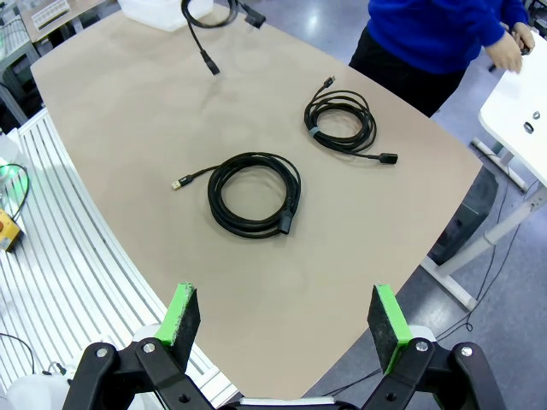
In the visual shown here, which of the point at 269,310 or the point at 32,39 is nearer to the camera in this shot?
the point at 269,310

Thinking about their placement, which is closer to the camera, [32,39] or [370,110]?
[370,110]

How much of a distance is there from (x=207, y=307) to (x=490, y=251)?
4.984 ft

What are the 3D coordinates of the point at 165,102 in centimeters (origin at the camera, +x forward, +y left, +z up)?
(59.0, 22.9, 22.8)

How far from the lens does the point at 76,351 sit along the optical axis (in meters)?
0.494

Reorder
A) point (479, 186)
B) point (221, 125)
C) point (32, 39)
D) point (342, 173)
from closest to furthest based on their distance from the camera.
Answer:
1. point (342, 173)
2. point (221, 125)
3. point (479, 186)
4. point (32, 39)

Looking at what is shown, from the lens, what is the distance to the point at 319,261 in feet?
1.429

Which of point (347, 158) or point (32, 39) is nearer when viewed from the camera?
point (347, 158)

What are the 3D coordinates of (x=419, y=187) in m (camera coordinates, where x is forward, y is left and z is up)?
(0.493, -0.247, 0.041)

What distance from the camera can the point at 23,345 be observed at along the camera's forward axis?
48.6 centimetres

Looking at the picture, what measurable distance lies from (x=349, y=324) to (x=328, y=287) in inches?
2.33

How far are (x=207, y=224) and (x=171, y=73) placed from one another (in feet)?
1.322

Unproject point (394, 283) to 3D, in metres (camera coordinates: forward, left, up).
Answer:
(0.418, -0.172, -0.104)

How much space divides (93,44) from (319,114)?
2.440ft

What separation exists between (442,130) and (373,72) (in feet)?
1.139

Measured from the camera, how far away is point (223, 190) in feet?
1.605

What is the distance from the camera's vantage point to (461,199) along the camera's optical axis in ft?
1.586

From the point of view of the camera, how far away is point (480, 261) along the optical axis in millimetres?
1304

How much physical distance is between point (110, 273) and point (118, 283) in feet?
0.095

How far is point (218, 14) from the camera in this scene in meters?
0.769

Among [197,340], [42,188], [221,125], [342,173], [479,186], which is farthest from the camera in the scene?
[479,186]

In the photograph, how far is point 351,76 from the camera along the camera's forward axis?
623 mm

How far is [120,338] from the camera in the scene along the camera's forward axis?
1.685 ft
